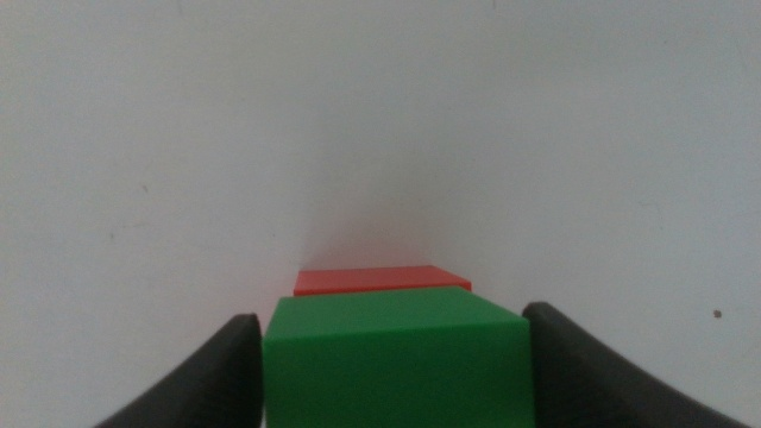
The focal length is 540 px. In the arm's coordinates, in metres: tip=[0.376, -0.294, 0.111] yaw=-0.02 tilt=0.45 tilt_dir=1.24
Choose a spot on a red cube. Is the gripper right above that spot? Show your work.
Red cube: pixel (381, 282)
Where the gripper would land: (403, 345)
Error right in the picture: about 0.004 m
Error up in the picture: about 0.010 m
Picture right, in the arm's axes = (cos(yaw), sin(yaw)) = (cos(-0.02), sin(-0.02)) = (1.000, -0.020)
Picture up, in the arm's axes = (-sin(yaw), cos(yaw)) = (0.020, 1.000)
Move = error right * picture right + error up * picture up = 0.004 * (1.000, -0.020) + 0.010 * (0.020, 1.000) = (0.004, 0.010) m
Goal = tip + move = (0.376, -0.294) + (0.004, 0.010) = (0.380, -0.284) m
Length of the move = sqrt(0.004^2 + 0.010^2) = 0.011 m
Lined up (within 0.02 m)? 0.011 < 0.02, so yes
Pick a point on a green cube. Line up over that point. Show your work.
Green cube: pixel (396, 364)
Where the gripper would land: (403, 345)
Error right in the picture: about -0.004 m
Error up in the picture: about 0.000 m
Picture right, in the arm's axes = (cos(yaw), sin(yaw)) = (cos(-0.02), sin(-0.02)) = (1.000, -0.020)
Picture up, in the arm's axes = (-sin(yaw), cos(yaw)) = (0.020, 1.000)
Move = error right * picture right + error up * picture up = -0.004 * (1.000, -0.020) + 0.000 * (0.020, 1.000) = (-0.004, 0.000) m
Goal = tip + move = (0.376, -0.294) + (-0.004, 0.000) = (0.372, -0.294) m
Length of the move = sqrt((-0.004)^2 + 0.000^2) = 0.004 m
Lined up before the move (within 0.02 m)? 0.004 < 0.02, so yes
